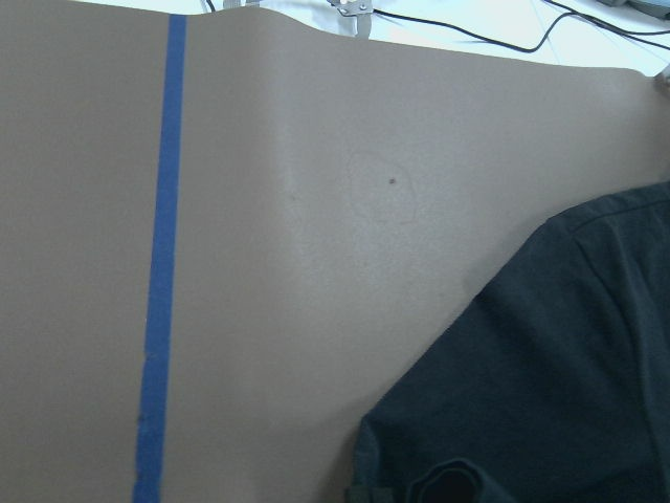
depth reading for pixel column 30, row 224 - 8.5 in
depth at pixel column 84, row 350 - 7.7 in
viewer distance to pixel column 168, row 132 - 10.0 in
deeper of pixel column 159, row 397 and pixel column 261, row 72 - pixel column 261, row 72
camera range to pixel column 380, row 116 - 11.7 in
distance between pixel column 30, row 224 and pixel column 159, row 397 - 3.8 in
